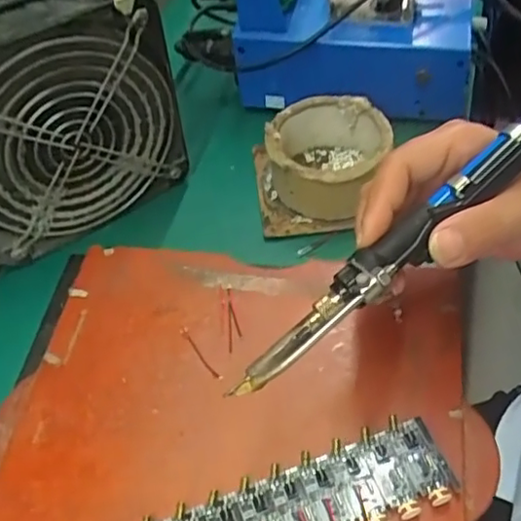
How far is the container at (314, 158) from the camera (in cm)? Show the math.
Opposite edges: (323, 95), (323, 233)
Real size ≈ 9.9 cm
Size in the image = 233 − 95 = 138 px
Focal length ≈ 620 px
Distance = focal length × real size / size in the image = 620 × 9.9 / 138 = 44.5 cm
